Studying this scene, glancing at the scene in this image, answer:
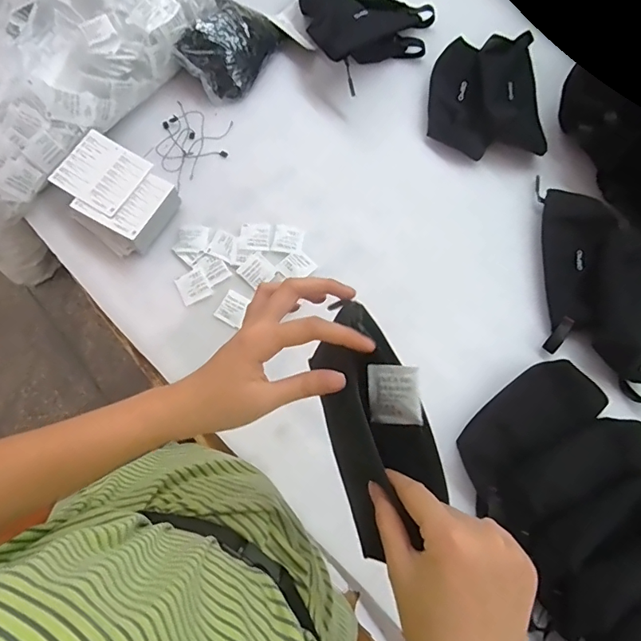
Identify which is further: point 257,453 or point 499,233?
point 499,233

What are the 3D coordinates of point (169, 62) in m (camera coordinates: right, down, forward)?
(-0.214, -0.364, 0.662)

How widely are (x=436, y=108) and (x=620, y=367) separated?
1.357ft

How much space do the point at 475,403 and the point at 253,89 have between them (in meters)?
0.543

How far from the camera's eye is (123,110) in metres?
0.656

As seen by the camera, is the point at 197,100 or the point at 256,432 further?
the point at 197,100

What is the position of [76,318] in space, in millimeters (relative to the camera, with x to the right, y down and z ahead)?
(-731, -6, 1407)

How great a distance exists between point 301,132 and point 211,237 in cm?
21.0

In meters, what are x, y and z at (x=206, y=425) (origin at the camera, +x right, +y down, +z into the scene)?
(-0.079, 0.073, 0.328)

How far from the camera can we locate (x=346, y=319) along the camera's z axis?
34.3cm

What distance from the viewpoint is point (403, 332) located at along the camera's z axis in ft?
1.953

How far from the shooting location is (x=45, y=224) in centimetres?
62.0

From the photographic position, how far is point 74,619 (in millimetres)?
195

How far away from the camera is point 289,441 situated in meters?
0.562

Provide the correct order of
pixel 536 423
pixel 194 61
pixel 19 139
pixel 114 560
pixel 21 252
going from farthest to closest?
pixel 21 252
pixel 194 61
pixel 19 139
pixel 536 423
pixel 114 560

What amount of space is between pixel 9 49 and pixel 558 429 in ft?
2.704

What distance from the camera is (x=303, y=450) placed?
1.843ft

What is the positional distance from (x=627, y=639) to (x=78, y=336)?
1.410 meters

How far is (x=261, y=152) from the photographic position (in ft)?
2.209

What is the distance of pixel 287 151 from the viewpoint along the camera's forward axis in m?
0.673

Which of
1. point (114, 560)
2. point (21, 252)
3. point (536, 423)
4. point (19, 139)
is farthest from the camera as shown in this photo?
point (21, 252)

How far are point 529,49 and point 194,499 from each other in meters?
0.762
